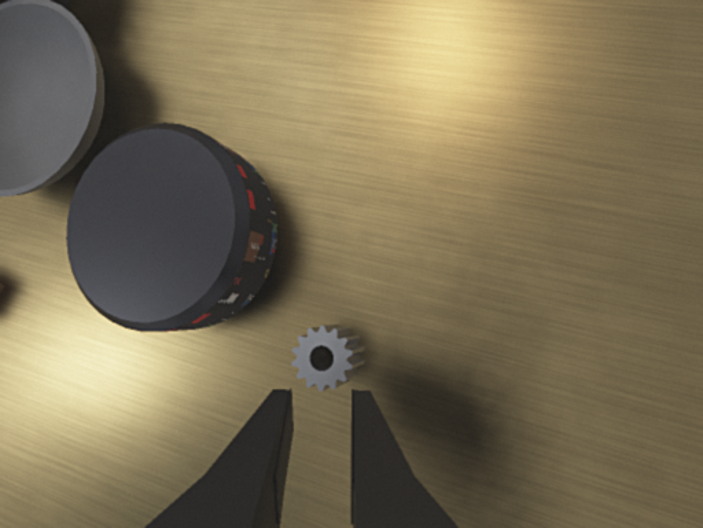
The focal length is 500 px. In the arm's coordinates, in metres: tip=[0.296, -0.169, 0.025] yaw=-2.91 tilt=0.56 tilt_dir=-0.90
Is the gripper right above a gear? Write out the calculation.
Gear: at (319, 362)
Going straight down, the gripper lands at: (367, 381)
Error right in the picture ≈ -0.018 m
Error up in the picture ≈ 0.008 m
Picture right, in the arm's axes = (cos(yaw), sin(yaw)) = (cos(-2.91), sin(-2.91)) = (-0.973, -0.230)
Picture up, in the arm's axes = (-sin(yaw), cos(yaw)) = (0.230, -0.973)
Move = error right · picture right + error up · picture up = -0.018 · (-0.973, -0.230) + 0.008 · (0.230, -0.973) = (0.019, -0.004) m
Target = tip + move = (0.296, -0.169) + (0.019, -0.004) = (0.315, -0.173) m
Distance to move = √(0.019² + (-0.004)²) = 0.019 m
Lined up (within 0.02 m)? 0.019 < 0.02, so yes
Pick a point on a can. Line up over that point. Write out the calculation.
Can: at (170, 230)
Going straight down, the gripper lands at: (367, 381)
Error right in the picture ≈ -0.070 m
Error up in the picture ≈ 0.060 m
Picture right, in the arm's axes = (cos(yaw), sin(yaw)) = (cos(-2.91), sin(-2.91)) = (-0.973, -0.230)
Picture up, in the arm's axes = (-sin(yaw), cos(yaw)) = (0.230, -0.973)
Move = error right · picture right + error up · picture up = -0.070 · (-0.973, -0.230) + 0.060 · (0.230, -0.973) = (0.082, -0.042) m
Target = tip + move = (0.296, -0.169) + (0.082, -0.042) = (0.378, -0.211) m
Distance to move = √(0.082² + (-0.042)²) = 0.092 m
Lined up to begin with (within 0.02 m)? 0.092 ≥ 0.02, so no
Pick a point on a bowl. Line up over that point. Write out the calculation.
Bowl: at (45, 94)
Going straight down, the gripper lands at: (367, 381)
Error right in the picture ≈ -0.169 m
Error up in the picture ≈ 0.138 m
Picture right, in the arm's axes = (cos(yaw), sin(yaw)) = (cos(-2.91), sin(-2.91)) = (-0.973, -0.230)
Picture up, in the arm's axes = (-sin(yaw), cos(yaw)) = (0.230, -0.973)
Move = error right · picture right + error up · picture up = -0.169 · (-0.973, -0.230) + 0.138 · (0.230, -0.973) = (0.196, -0.095) m
Target = tip + move = (0.296, -0.169) + (0.196, -0.095) = (0.492, -0.264) m
Distance to move = √(0.196² + (-0.095)²) = 0.218 m
Lined up to begin with (within 0.02 m)? 0.218 ≥ 0.02, so no
